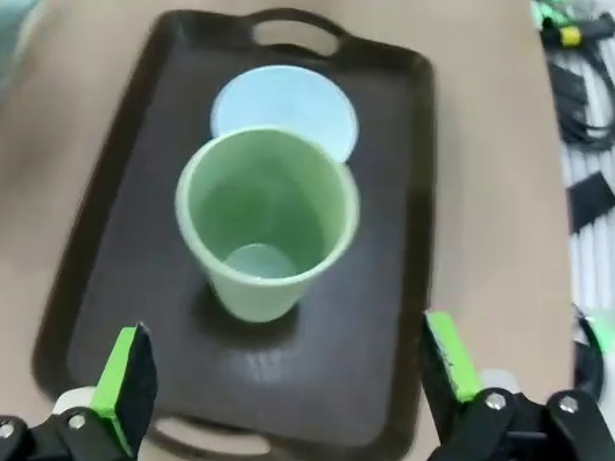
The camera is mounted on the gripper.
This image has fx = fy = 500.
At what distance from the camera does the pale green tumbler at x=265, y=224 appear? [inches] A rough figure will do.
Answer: 14 inches or so.
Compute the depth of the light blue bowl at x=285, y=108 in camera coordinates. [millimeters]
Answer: Its depth is about 399 millimeters.
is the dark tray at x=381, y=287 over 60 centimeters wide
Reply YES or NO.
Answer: NO.
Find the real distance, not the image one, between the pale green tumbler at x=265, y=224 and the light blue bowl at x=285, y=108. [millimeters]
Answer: ~98 millimeters
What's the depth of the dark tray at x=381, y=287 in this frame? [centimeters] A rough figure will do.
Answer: The dark tray at x=381, y=287 sits about 39 centimeters away.
